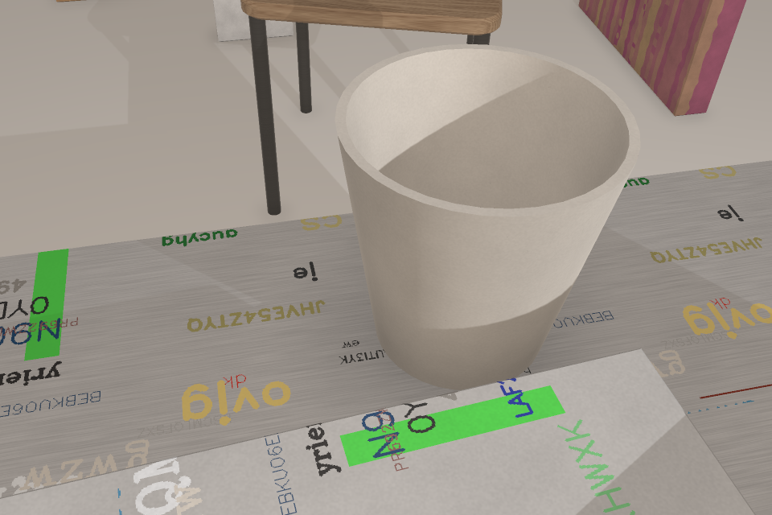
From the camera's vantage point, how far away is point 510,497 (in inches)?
6.12

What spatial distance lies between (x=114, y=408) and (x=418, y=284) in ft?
0.353

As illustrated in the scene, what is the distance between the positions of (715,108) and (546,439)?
1999 mm

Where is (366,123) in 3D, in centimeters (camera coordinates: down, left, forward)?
(-4.1, 0.6, 24.2)

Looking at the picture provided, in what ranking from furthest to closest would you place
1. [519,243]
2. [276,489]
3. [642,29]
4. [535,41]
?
[535,41] → [642,29] → [519,243] → [276,489]

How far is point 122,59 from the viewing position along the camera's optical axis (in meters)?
2.047

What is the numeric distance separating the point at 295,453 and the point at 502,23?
2.234 m

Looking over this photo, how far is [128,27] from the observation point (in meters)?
2.173

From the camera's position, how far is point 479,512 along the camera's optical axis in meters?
0.153

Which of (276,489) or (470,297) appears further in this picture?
(470,297)

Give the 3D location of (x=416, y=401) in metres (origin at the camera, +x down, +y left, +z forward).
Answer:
(0.031, -0.007, 0.172)

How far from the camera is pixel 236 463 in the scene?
0.159m

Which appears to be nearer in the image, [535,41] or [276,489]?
[276,489]

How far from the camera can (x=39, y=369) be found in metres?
0.261

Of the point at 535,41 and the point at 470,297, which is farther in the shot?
the point at 535,41

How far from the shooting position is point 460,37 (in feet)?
7.173

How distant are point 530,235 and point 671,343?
10.8cm

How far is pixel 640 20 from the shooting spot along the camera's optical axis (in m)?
2.014

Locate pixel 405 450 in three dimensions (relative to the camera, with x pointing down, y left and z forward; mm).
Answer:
(40, -4, 163)

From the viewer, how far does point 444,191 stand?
28.0cm

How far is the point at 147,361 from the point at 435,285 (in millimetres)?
108

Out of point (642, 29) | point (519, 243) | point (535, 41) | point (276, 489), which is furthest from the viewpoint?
point (535, 41)

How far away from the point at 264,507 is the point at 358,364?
0.115 meters
